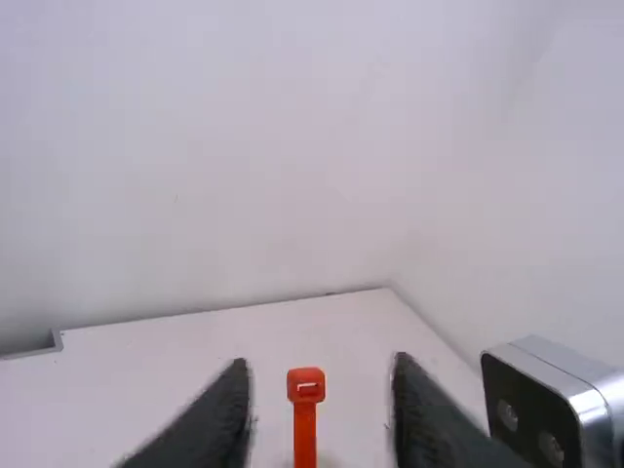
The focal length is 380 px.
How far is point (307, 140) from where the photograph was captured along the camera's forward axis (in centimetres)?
56.2

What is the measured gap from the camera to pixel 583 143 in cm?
75.1

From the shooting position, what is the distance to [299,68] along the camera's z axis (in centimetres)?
48.2

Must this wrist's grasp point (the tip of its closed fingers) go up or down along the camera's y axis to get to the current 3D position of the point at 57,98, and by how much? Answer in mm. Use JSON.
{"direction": "up", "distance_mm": 160}

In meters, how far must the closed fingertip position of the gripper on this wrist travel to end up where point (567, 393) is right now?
0.07

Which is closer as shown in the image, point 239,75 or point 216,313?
point 239,75

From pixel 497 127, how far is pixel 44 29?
84.3cm

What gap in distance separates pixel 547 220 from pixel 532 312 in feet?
0.65

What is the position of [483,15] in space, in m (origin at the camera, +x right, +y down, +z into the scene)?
(0.274, -0.375, 0.635)

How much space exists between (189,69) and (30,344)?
362mm

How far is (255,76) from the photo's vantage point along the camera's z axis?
17.71 inches

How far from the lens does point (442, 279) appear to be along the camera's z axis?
37.19 inches

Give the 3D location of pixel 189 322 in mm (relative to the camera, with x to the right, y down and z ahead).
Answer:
(-201, 130, 584)

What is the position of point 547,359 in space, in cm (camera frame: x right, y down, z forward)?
(7.6, 4.1, 12.6)

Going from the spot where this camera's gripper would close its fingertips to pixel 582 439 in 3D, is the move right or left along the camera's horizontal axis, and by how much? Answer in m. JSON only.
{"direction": "right", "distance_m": 0.072}

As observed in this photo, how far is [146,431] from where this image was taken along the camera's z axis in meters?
0.42

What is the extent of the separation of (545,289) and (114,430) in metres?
0.80

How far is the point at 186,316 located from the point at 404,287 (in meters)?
0.60

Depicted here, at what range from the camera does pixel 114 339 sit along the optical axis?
493mm

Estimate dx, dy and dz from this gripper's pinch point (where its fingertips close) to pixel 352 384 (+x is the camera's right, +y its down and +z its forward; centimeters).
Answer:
(5.4, 21.6, 55.1)

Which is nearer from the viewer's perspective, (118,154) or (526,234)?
(118,154)

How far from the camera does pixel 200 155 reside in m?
0.47

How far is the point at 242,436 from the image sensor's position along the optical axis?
0.267 feet

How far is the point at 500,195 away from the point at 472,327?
0.31 m

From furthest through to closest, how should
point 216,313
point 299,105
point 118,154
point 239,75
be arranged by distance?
point 216,313 > point 299,105 > point 239,75 > point 118,154

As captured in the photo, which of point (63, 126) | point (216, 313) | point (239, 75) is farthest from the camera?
point (216, 313)

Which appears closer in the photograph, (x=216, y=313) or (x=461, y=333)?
(x=216, y=313)
